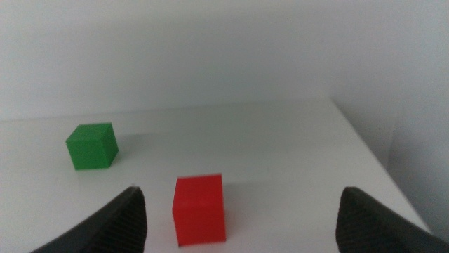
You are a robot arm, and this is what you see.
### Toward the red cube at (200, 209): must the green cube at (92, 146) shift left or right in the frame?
right

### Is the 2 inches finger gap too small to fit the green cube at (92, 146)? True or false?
true

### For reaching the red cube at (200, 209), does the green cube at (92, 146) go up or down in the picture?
down

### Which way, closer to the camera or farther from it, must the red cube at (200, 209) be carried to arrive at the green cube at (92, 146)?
farther

